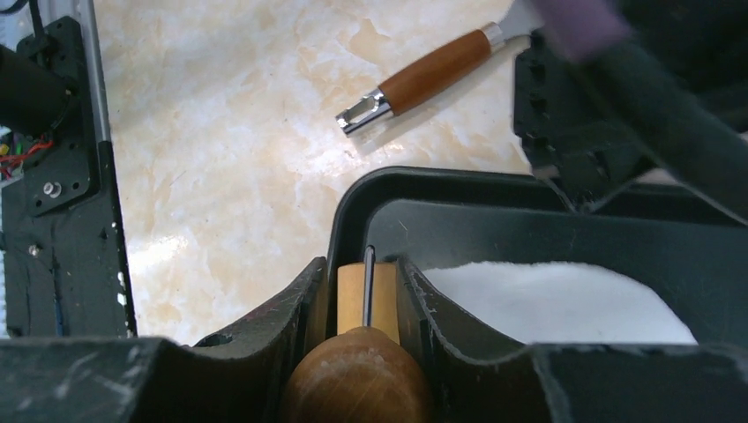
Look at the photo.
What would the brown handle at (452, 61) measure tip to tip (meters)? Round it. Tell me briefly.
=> The longest side of the brown handle at (452, 61) is approximately 0.08 meters.
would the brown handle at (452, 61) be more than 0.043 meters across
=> no
